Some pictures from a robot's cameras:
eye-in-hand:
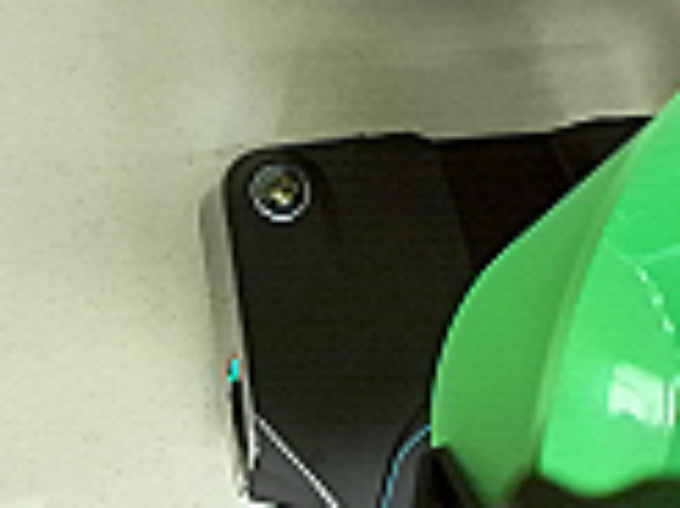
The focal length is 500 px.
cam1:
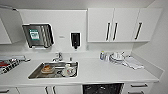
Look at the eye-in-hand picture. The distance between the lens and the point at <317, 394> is 42.1 centimeters.
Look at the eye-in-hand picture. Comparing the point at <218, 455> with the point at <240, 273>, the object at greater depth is the point at <218, 455>.
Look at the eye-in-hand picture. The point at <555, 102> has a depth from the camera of 95.8 centimeters.
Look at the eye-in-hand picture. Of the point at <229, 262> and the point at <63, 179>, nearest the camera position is the point at <229, 262>.
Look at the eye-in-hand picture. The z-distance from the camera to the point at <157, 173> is 77.3 centimeters.
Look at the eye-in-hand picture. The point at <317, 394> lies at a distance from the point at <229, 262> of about 14.3 centimeters.
